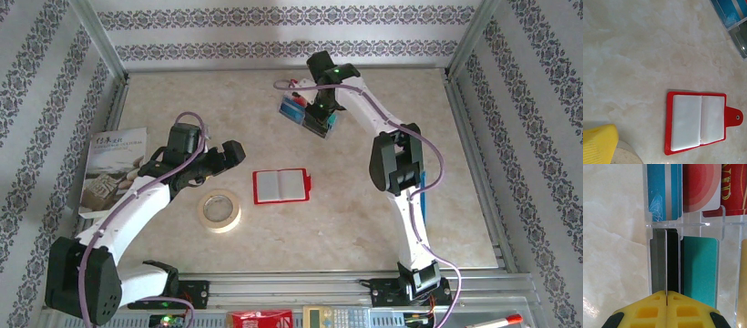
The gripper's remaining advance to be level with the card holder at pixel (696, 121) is 12.9 centimetres.
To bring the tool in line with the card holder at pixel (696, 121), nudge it right.
